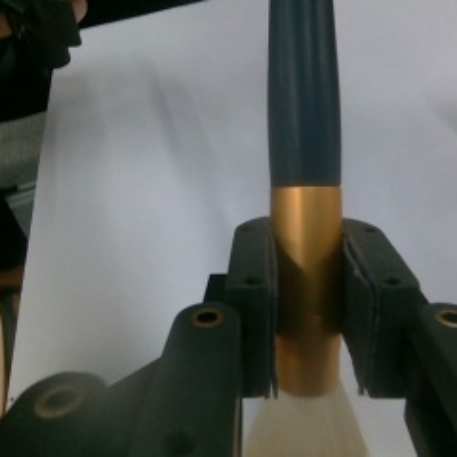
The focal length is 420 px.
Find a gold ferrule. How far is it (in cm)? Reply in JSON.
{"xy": [305, 206], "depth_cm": 8.3}
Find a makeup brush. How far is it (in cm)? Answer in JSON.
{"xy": [305, 423], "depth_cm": 15.4}
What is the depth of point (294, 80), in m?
0.083
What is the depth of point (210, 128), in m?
0.304
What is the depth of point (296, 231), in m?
0.084
